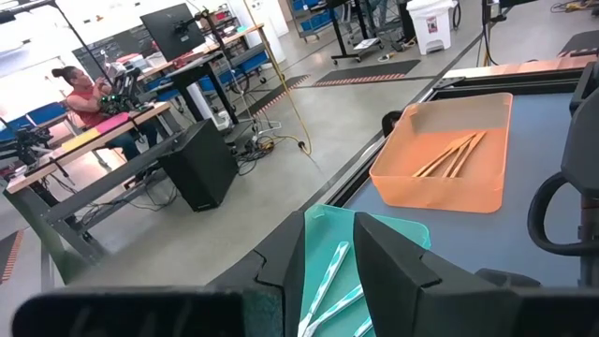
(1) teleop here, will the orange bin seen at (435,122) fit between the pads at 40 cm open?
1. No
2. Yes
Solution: 2
